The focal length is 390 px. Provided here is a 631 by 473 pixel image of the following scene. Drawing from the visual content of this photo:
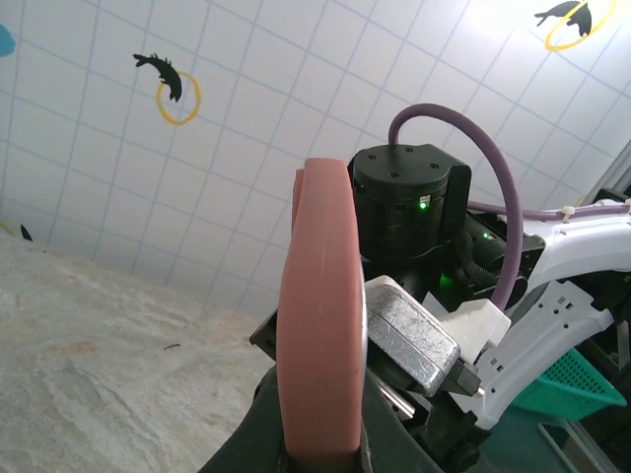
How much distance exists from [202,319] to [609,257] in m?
0.546

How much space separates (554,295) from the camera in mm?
442

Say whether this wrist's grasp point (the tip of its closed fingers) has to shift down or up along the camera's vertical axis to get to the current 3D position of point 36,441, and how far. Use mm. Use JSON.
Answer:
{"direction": "down", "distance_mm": 166}

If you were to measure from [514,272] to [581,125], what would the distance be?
24.84 inches

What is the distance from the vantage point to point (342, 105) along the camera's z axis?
625 mm

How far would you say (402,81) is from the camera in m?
0.616

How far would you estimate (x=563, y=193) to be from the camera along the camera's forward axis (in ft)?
2.364

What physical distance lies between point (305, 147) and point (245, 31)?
0.637ft

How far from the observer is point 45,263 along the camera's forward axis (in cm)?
58.3

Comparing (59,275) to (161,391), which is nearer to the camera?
(161,391)

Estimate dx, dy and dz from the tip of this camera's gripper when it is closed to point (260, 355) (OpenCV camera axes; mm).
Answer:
(-87, 153, 520)

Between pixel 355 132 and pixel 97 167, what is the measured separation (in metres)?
0.433

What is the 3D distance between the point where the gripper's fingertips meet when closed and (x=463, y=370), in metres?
0.083

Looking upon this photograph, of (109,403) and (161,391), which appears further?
(161,391)

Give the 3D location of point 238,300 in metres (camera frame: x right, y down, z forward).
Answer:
(-0.151, 0.122, 0.763)

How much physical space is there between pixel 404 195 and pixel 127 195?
58.2 cm

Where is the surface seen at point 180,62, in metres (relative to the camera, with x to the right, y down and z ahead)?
(-0.202, -0.266, 0.581)

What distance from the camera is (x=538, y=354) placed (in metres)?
0.433

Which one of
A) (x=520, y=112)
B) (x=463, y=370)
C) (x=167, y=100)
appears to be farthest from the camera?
(x=520, y=112)

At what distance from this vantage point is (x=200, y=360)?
55.4 cm

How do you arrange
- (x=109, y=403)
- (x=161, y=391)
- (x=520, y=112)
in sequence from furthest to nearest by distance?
(x=520, y=112), (x=161, y=391), (x=109, y=403)

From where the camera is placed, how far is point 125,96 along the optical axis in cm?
59.4

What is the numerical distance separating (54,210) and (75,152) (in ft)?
0.381

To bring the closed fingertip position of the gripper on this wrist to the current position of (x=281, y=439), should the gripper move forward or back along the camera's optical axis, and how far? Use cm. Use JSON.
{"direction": "back", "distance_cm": 3.7}

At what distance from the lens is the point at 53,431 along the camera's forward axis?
0.388m

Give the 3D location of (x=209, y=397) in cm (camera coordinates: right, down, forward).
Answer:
(-13.8, 20.9, 50.5)

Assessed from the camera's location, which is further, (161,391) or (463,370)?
(161,391)
